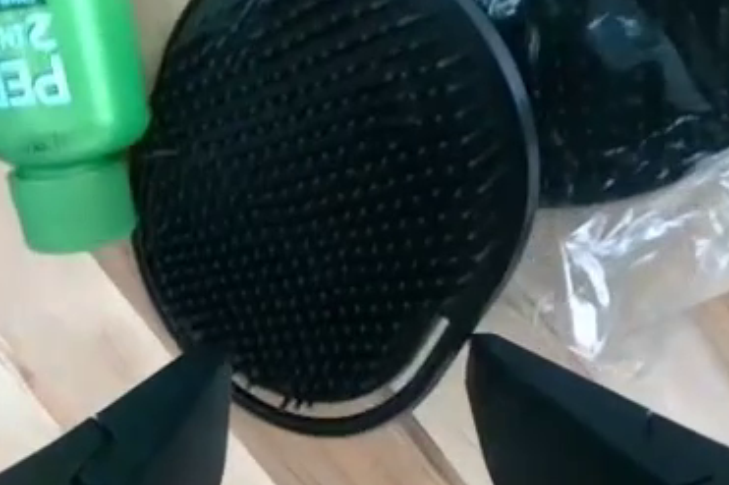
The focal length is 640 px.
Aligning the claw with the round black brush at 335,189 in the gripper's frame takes 0.5 cm to the left and 2.8 cm up.
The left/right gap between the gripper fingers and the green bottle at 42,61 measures 5.3 cm to the left.
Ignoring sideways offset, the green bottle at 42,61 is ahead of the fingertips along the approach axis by 1.3 cm.
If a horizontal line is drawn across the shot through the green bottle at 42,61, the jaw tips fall below it.
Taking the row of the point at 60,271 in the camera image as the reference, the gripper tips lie below it.
